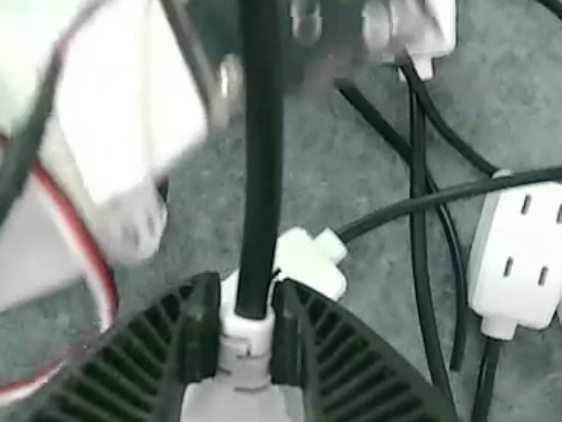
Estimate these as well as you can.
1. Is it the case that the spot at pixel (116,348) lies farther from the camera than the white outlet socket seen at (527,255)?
Nope.
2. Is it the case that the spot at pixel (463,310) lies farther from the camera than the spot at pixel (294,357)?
Yep.
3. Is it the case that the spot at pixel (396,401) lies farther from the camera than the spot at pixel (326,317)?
Nope.
